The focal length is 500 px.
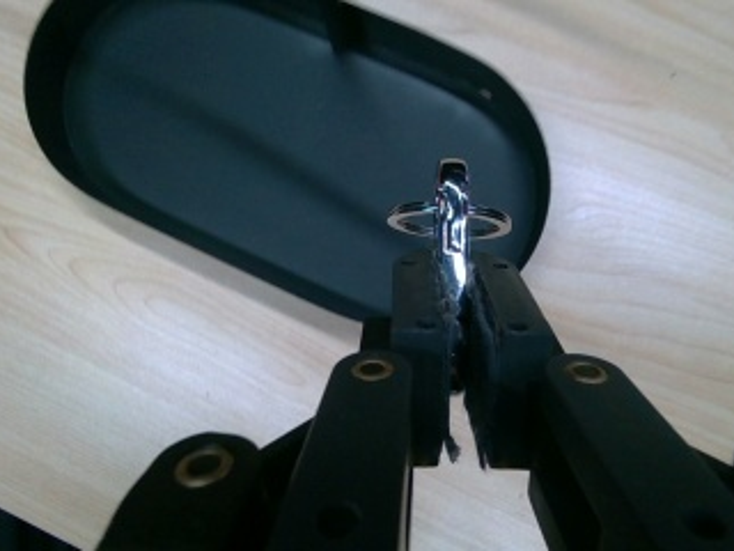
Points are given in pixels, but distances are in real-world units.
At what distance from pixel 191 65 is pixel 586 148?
0.24 meters

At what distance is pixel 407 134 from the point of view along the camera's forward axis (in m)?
0.29

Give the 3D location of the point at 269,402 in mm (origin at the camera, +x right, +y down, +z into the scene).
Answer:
(-54, 71, 284)

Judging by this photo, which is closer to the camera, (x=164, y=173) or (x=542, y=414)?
(x=542, y=414)

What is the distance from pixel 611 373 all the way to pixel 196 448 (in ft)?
0.19

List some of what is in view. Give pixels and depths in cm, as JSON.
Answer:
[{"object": "clasp", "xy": [450, 216], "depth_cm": 9.4}]

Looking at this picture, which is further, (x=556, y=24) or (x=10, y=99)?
(x=10, y=99)

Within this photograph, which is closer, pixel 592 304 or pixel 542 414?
pixel 542 414

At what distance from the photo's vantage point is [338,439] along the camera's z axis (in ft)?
0.20

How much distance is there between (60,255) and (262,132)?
0.14 m

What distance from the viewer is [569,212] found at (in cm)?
27.5

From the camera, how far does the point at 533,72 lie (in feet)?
0.94

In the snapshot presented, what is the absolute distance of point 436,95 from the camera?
28.8 cm

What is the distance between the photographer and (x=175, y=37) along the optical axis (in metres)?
0.31

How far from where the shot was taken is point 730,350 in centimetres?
25.7

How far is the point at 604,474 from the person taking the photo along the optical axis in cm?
5.3

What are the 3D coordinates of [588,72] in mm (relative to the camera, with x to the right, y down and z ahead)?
(130, -120, 282)

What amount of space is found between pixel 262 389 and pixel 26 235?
0.17 m
